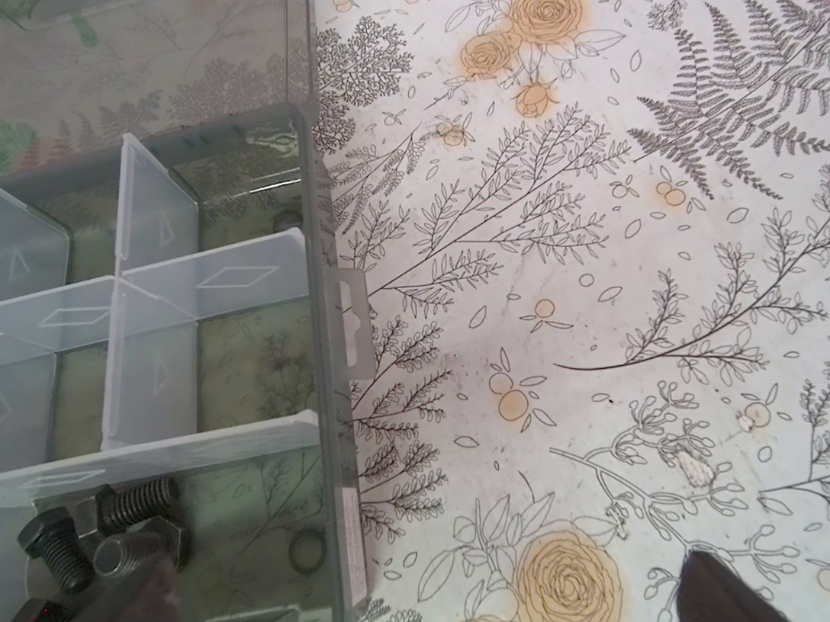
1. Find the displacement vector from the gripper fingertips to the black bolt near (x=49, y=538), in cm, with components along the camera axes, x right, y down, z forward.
(-15.2, 3.9, 10.8)
